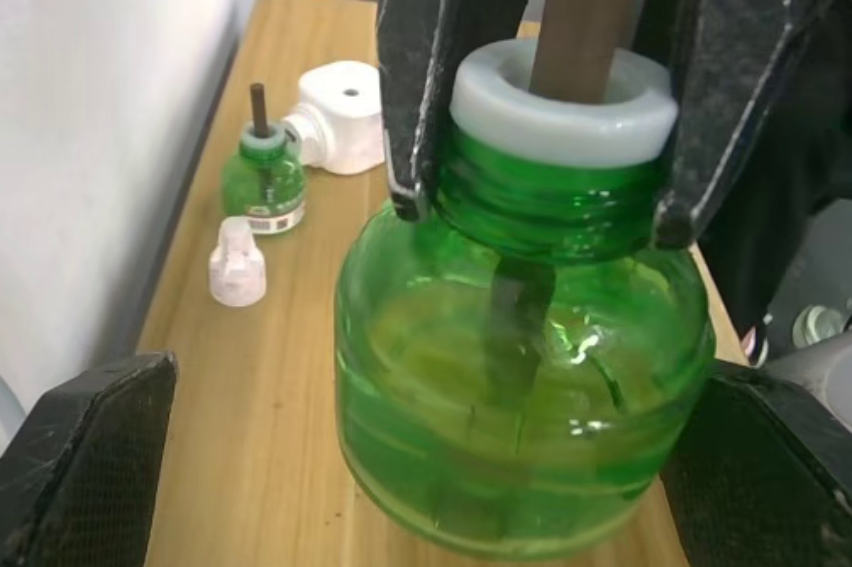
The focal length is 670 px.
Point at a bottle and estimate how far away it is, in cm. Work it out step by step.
Location: (524, 351)
Edges: (336, 299), (705, 299)
Apparent size = 705 - 336 = 369 px
Physical size: about 4.5 cm
Depth = focal length * physical size / apparent size = 670 * 4.5 / 369 = 8.2 cm
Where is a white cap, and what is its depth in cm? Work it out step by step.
Location: (237, 263)
Edges: (237, 217), (237, 305)
Apparent size = 305 - 217 = 88 px
Physical size: about 4.2 cm
Depth = focal length * physical size / apparent size = 670 * 4.2 / 88 = 32.0 cm
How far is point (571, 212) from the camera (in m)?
0.067
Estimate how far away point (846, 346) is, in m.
0.346
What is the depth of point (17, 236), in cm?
23.2
